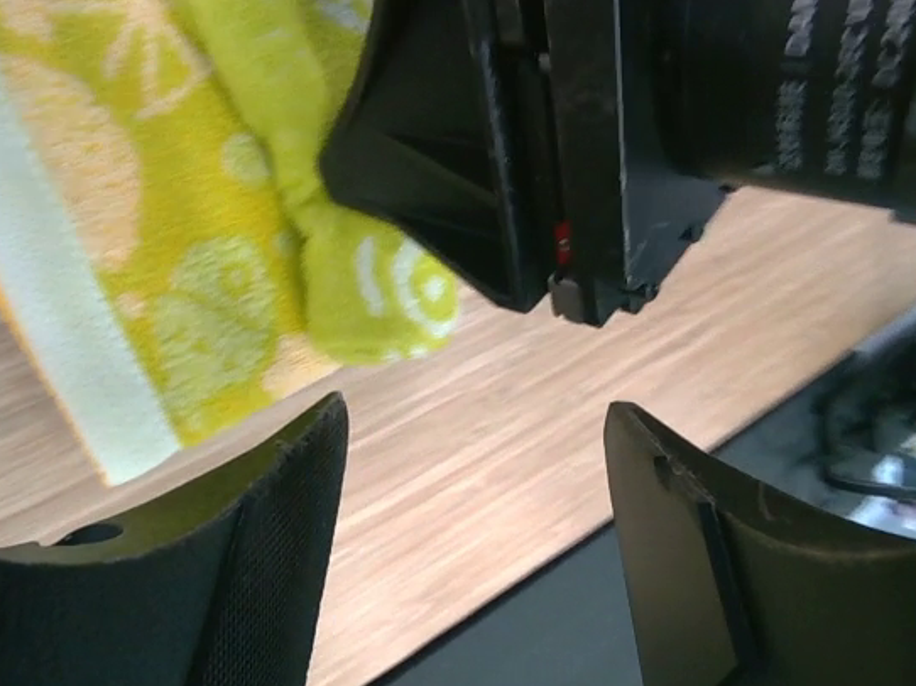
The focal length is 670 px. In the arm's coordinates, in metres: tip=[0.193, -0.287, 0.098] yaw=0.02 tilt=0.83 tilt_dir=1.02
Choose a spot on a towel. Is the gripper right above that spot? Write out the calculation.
Towel: at (154, 237)
Where the gripper would land: (390, 363)
Offset right in the image: about -0.058 m
Offset up in the image: about 0.037 m
Image right, in the arm's axes = (cos(yaw), sin(yaw)) = (cos(0.02), sin(0.02)) = (1.000, 0.020)
Image up, in the arm's axes = (-sin(yaw), cos(yaw)) = (-0.020, 1.000)
Move = offset right * image right + offset up * image up = -0.058 * (1.000, 0.020) + 0.037 * (-0.020, 1.000) = (-0.059, 0.036) m
New position = tip + move = (0.193, -0.287) + (-0.059, 0.036) = (0.134, -0.251) m
Distance to move = sqrt((-0.059)^2 + 0.036^2) = 0.069 m
Lined up (within 0.02 m)? 0.069 >= 0.02, so no
